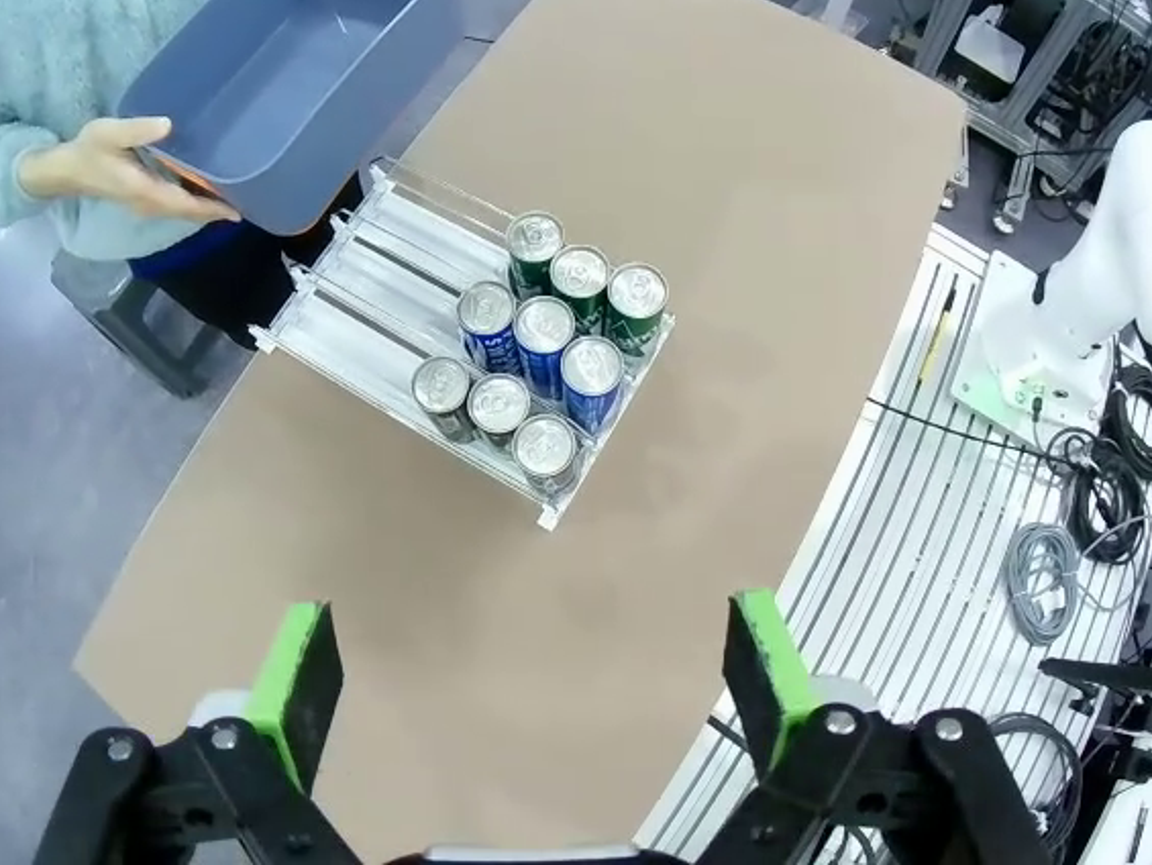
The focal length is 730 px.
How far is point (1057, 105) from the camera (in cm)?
155.1
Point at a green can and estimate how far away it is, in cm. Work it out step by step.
Pixel: (578, 272)
Edge pixels: (553, 289), (606, 289)
Size in pixels = 606 − 553 = 53 px
Actual size ≈ 4.5 cm
Distance from the camera = focal length × actual size / size in pixels = 730 × 4.5 / 53 = 62.0 cm
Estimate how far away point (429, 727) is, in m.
0.64
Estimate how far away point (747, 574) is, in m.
0.67
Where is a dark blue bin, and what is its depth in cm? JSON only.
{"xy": [300, 60], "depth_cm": 60.8}
